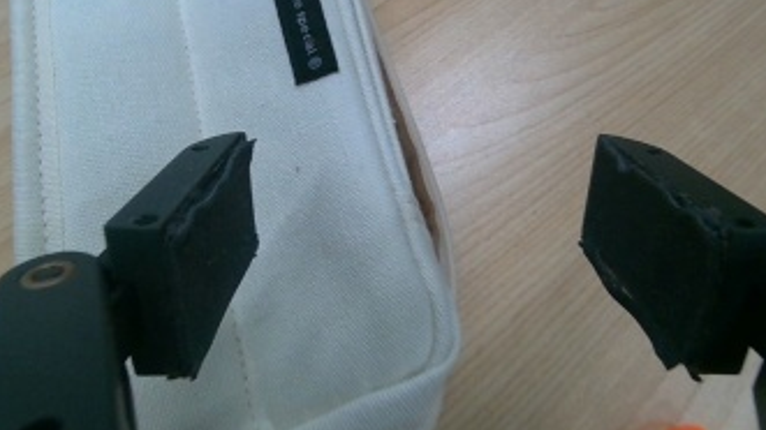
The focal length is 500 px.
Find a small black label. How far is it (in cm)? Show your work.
Pixel: (318, 52)
Edge pixels: (282, 27), (322, 16)
Size in the image = sqrt((322 - 282)^2 + (27 - 16)^2) = 41 px
Physical size ≈ 1.5 cm
Depth = focal length * physical size / size in the image = 500 * 1.5 / 41 = 18.3 cm
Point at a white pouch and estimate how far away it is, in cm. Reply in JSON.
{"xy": [156, 65], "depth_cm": 18.2}
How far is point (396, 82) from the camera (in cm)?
18.0
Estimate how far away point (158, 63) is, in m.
0.182
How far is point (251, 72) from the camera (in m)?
0.181
